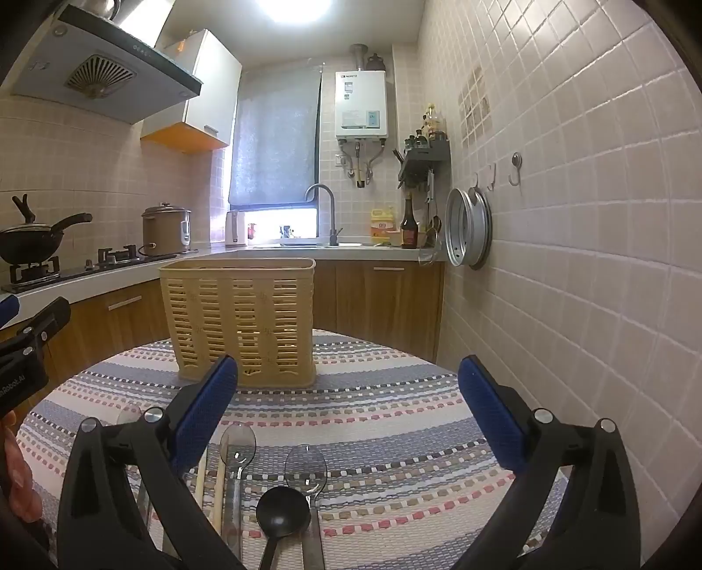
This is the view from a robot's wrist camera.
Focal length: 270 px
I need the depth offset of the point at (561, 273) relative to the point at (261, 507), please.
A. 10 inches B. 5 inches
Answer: A.
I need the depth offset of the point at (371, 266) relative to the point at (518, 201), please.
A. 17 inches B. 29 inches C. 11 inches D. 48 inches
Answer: B.
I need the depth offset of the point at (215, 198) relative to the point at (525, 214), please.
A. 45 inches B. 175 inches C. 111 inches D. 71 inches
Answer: A.
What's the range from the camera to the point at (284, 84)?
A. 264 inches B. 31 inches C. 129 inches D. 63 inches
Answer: D.
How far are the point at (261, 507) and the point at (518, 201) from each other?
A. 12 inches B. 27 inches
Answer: B.
